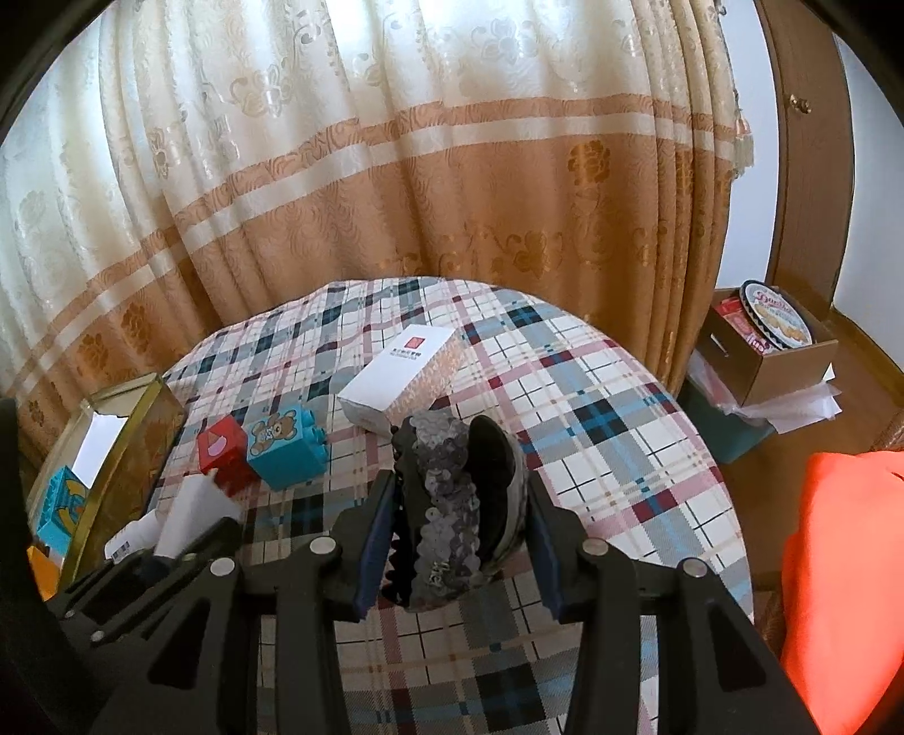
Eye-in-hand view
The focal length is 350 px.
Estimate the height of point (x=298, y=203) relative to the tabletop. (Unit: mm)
110 mm
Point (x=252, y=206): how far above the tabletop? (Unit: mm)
134 mm
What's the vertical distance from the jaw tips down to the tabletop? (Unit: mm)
29 mm
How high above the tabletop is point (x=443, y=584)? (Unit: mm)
40 mm
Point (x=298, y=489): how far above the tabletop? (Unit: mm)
0 mm
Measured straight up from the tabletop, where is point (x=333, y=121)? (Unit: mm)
188 mm
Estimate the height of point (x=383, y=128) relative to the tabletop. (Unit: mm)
163 mm
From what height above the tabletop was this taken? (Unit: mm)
142 mm
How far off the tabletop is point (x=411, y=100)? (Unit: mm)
188 mm
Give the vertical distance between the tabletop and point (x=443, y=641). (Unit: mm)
0 mm
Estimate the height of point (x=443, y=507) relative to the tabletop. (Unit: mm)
49 mm
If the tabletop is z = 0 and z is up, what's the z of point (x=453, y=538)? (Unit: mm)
46 mm
